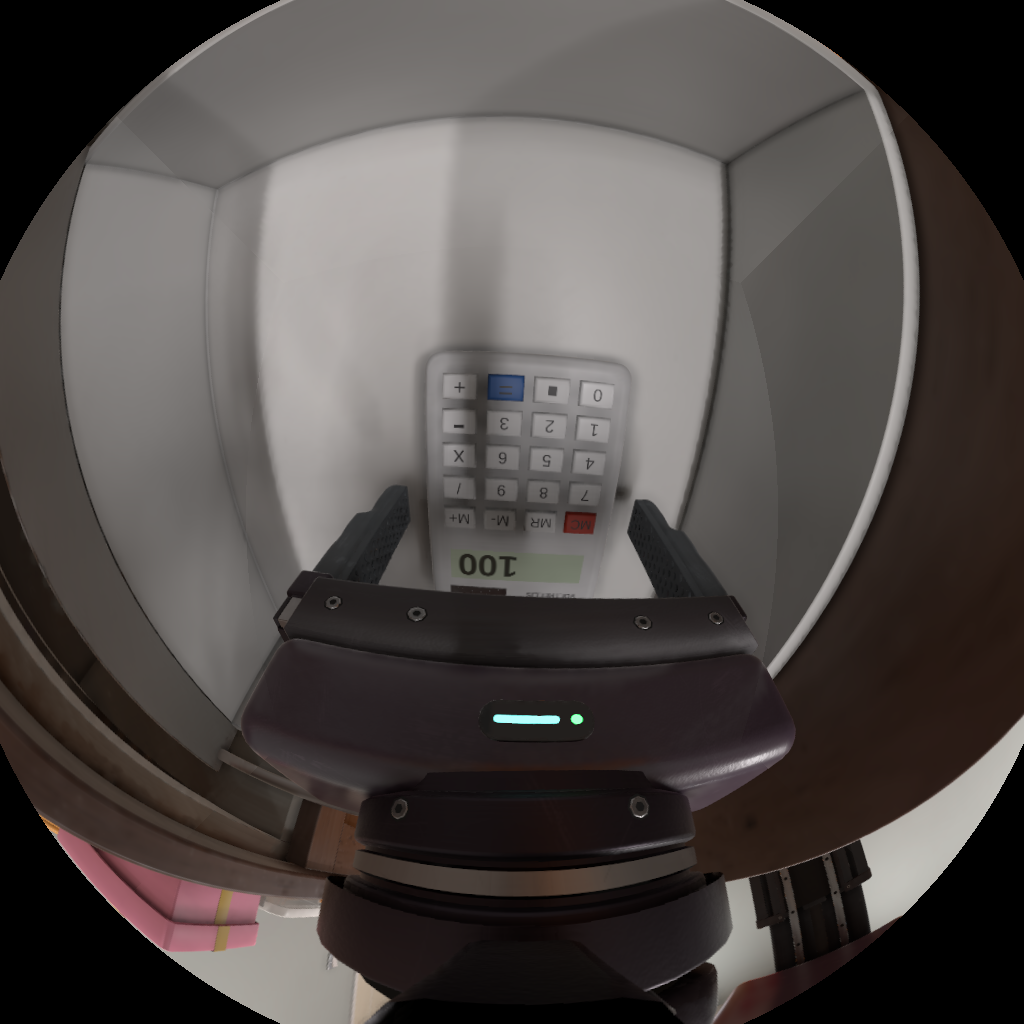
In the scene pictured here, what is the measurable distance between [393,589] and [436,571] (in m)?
0.12

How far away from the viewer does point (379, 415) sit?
0.17m

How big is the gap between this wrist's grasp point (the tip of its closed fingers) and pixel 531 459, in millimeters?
25

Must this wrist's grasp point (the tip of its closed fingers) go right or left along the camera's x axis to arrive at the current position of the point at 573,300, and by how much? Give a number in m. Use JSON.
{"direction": "right", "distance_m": 0.025}

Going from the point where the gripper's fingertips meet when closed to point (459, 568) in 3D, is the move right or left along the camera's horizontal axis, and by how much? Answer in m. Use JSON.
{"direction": "left", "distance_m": 0.035}

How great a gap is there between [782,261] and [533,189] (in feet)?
0.40

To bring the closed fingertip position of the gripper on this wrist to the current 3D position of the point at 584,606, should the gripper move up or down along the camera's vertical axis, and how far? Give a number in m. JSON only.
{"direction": "down", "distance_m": 0.023}

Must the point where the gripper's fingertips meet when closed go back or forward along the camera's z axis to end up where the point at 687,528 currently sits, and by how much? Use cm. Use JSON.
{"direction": "forward", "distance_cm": 2.7}

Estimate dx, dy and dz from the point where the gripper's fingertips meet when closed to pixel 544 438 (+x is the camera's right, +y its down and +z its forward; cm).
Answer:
(1.1, -3.5, -0.3)

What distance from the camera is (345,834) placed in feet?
0.58

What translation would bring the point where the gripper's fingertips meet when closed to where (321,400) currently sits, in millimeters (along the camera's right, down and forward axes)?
(-113, -62, 1)

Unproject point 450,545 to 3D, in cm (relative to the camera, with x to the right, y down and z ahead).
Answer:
(-3.5, 1.9, 18.7)

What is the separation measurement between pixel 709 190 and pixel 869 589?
204mm

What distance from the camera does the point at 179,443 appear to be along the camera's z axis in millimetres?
135

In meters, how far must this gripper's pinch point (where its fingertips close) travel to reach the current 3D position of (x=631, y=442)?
0.07

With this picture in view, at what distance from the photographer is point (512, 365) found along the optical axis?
14.6 centimetres

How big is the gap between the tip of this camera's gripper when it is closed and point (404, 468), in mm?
73

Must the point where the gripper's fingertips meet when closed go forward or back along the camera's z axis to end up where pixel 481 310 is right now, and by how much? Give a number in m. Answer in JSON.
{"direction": "back", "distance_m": 0.020}

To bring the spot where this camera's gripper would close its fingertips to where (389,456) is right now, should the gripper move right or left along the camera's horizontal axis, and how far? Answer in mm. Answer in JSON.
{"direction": "left", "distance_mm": 74}

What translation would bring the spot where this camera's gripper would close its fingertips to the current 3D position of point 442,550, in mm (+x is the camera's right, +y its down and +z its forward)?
(-44, 23, 25)
